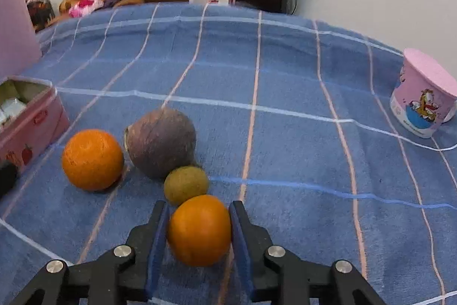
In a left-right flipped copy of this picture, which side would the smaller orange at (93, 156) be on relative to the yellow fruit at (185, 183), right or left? right
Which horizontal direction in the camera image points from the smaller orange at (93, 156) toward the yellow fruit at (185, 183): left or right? right
